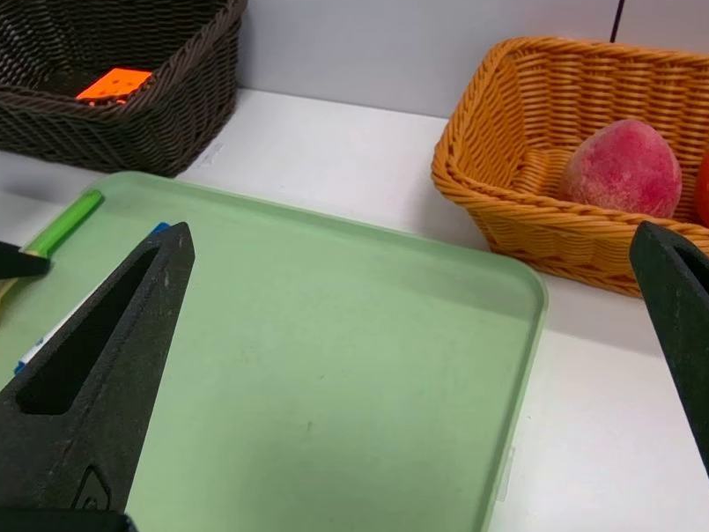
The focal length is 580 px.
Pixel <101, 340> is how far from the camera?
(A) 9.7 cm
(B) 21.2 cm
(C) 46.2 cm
(A) 9.7 cm
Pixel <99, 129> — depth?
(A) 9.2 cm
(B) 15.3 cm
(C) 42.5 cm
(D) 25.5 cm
(C) 42.5 cm
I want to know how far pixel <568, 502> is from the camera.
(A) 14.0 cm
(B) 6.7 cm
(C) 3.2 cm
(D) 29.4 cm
(D) 29.4 cm
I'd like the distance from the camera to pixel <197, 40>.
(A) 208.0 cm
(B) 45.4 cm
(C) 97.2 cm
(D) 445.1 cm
(B) 45.4 cm
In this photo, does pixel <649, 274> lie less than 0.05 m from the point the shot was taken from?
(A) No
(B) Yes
(A) No
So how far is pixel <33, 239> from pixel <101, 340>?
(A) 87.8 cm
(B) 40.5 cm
(B) 40.5 cm
